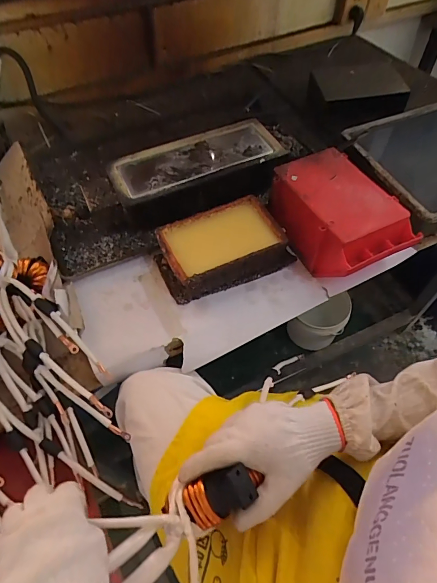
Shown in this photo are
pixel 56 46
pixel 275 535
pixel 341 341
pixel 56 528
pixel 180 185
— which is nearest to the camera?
pixel 56 528

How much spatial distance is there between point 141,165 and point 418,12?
1.504 metres

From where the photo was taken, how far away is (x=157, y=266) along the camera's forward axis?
67.7 cm

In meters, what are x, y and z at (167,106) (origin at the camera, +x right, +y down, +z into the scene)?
(-0.148, -0.536, 1.066)

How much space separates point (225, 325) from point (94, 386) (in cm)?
23.4

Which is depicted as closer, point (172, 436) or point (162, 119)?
point (172, 436)

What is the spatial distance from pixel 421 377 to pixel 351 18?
52.90 inches

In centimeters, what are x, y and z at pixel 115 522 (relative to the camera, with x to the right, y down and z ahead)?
(-9.8, 22.0, 35.0)

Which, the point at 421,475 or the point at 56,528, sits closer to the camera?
the point at 421,475

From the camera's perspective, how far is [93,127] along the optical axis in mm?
1022

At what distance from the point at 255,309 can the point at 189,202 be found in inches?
9.78

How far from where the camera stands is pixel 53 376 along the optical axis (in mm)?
515

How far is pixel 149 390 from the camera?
1.794 feet

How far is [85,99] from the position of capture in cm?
104.9

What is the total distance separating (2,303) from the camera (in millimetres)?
559

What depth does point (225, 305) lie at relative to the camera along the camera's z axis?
2.068 ft

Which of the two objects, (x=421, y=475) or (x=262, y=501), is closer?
(x=421, y=475)

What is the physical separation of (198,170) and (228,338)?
1.110 feet

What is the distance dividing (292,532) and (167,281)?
41.6cm

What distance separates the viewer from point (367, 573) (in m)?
0.240

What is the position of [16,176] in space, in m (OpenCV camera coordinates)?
(-0.432, -0.245, 0.787)

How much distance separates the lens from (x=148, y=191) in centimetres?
68.4

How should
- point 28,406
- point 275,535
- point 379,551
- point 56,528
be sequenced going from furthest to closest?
point 28,406, point 275,535, point 56,528, point 379,551
